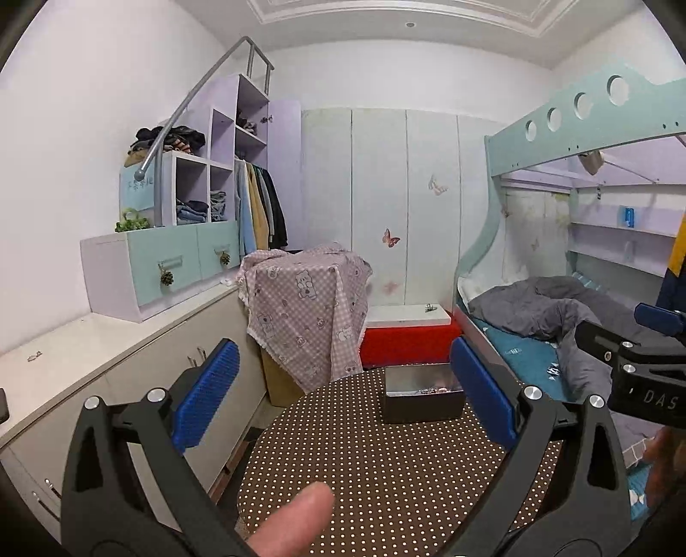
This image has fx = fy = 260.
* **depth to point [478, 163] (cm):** 167.0
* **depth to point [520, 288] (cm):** 146.2
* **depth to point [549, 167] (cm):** 124.1
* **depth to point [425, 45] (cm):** 152.1
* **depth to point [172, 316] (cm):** 71.9
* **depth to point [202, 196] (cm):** 104.1
